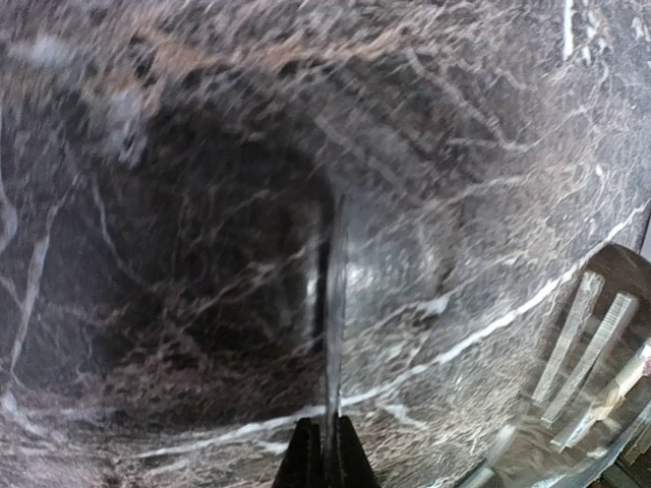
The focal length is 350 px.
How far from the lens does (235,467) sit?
0.338 ft

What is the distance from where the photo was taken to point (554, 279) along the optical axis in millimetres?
122

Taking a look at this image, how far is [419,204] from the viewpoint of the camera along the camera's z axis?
87mm

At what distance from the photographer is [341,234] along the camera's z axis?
0.273 feet

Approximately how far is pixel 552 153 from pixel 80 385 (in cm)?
16.3

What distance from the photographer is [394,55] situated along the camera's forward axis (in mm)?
71

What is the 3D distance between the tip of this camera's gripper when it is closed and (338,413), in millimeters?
15

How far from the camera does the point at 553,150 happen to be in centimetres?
9.7

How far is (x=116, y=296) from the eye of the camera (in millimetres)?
71

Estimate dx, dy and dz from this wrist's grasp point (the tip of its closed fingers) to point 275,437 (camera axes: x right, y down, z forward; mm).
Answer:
(-16, 9, 10)

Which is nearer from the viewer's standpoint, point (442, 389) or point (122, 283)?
point (122, 283)

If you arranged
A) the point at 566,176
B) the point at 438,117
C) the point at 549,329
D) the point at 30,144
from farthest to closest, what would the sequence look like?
the point at 549,329
the point at 566,176
the point at 438,117
the point at 30,144

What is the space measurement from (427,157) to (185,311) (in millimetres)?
70

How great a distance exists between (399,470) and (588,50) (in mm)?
194

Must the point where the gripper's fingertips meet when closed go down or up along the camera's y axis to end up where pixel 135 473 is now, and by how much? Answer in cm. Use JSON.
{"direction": "down", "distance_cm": 2.5}

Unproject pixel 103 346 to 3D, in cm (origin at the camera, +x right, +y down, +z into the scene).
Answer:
(-5.4, 2.5, 7.4)

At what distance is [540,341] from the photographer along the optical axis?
0.135 metres

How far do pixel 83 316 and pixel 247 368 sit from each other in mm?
45

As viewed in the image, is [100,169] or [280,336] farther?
[280,336]

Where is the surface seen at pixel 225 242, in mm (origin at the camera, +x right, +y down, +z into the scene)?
(-20, -1, 75)

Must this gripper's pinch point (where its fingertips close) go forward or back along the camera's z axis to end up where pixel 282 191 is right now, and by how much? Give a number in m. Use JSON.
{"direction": "back", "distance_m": 0.017}

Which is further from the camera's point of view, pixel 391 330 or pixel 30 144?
pixel 391 330

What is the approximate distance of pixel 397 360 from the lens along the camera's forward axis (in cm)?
10.6

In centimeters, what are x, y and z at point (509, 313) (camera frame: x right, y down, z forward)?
(7.3, 2.6, 11.7)

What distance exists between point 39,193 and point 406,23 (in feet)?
0.299

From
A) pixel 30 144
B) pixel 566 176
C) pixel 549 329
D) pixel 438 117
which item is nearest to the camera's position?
pixel 30 144
